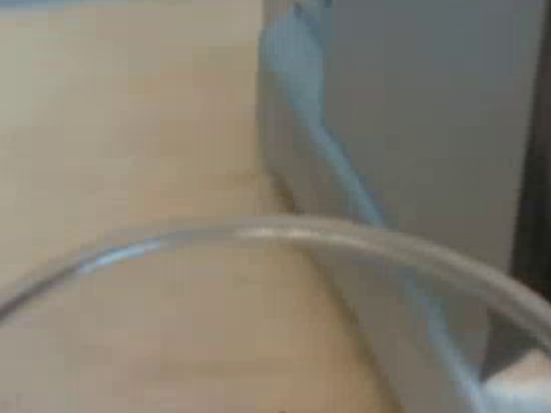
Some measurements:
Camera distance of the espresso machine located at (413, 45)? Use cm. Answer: 27.8
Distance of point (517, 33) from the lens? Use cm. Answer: 23.1
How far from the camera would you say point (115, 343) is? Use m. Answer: 0.108
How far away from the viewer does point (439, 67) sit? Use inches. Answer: 10.5
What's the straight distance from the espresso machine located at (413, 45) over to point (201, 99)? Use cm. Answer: 18.5
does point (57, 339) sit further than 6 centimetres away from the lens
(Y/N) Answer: Y
